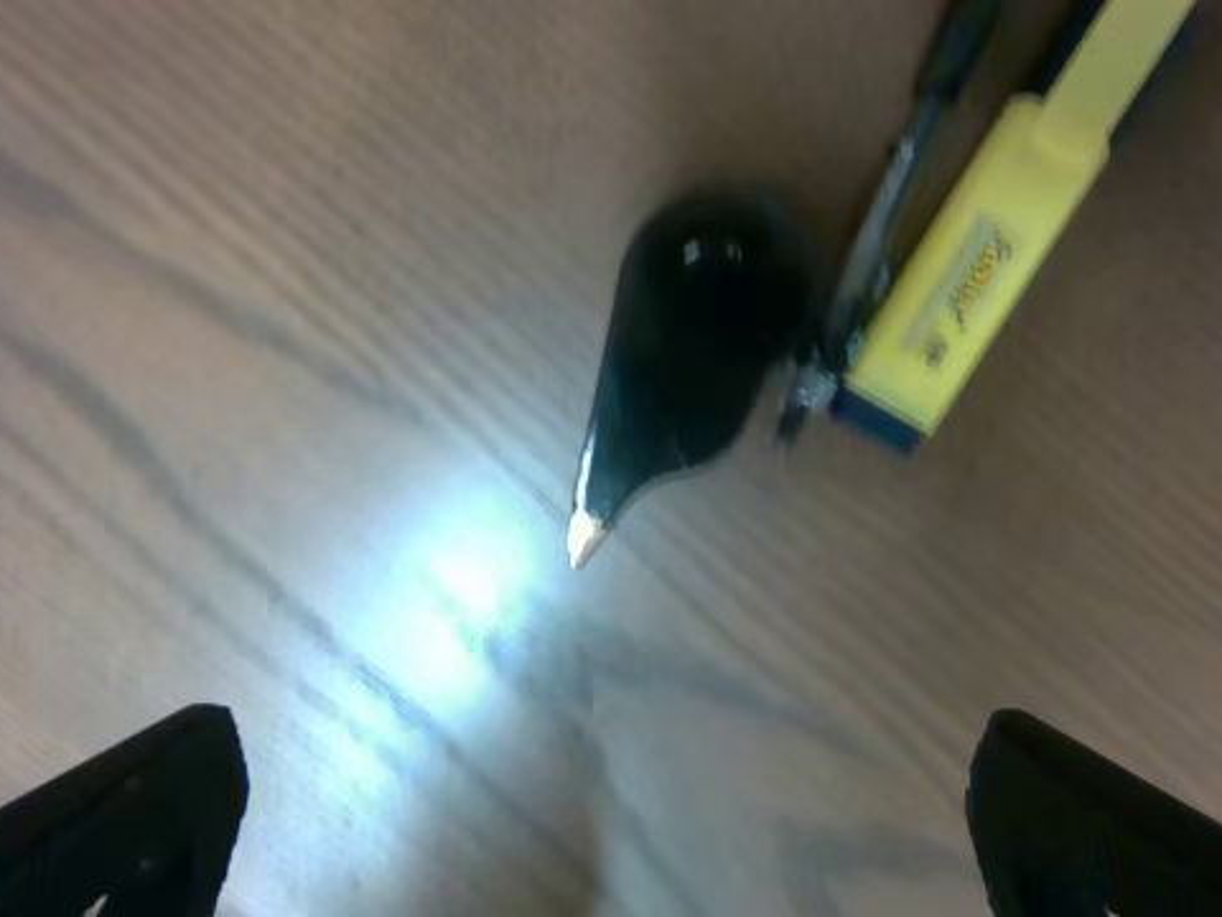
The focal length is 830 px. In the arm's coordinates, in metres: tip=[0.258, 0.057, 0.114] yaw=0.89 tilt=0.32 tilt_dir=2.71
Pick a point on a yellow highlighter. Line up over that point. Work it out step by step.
Yellow highlighter: pixel (1042, 154)
Going straight down, the gripper lands at: (634, 516)
Offset right in the image ~ 0.090 m
Offset up in the image ~ 0.088 m
Image right, in the arm's axes = (cos(yaw), sin(yaw)) = (cos(0.89), sin(0.89)) = (0.629, 0.777)
Image up, in the arm's axes = (-sin(yaw), cos(yaw)) = (-0.777, 0.629)
Move = offset right * image right + offset up * image up = 0.090 * (0.629, 0.777) + 0.088 * (-0.777, 0.629) = (-0.012, 0.125) m
Target = tip + move = (0.258, 0.057) + (-0.012, 0.125) = (0.246, 0.182) m
Length of the move = sqrt((-0.012)**2 + 0.125**2) = 0.126 m
Lined up before moving (within 0.02 m)? 0.126 >= 0.02, so no
